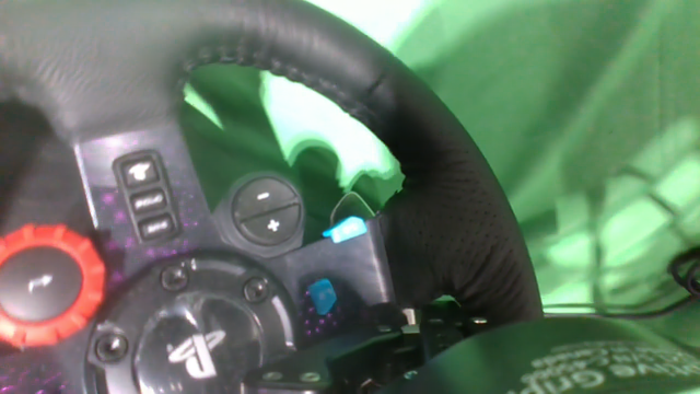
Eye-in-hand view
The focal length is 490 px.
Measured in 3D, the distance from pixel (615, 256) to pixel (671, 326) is 0.070 metres.
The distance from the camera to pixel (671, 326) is 0.335 metres.
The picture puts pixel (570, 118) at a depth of 0.286 metres.
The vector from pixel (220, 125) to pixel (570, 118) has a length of 0.209 metres.
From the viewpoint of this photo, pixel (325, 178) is 0.314 metres away.
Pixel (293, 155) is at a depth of 0.310 metres.
